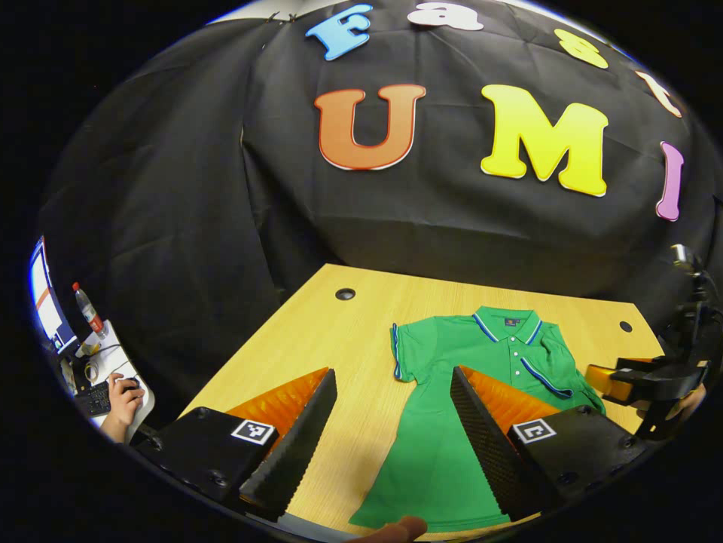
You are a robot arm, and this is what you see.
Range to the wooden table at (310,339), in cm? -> approximately 50.3 cm
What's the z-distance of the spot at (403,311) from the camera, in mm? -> approximately 572 mm
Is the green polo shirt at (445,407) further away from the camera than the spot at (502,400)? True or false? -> true
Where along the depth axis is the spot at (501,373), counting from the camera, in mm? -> approximately 356 mm
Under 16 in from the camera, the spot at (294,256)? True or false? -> false
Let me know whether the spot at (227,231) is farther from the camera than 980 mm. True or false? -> false
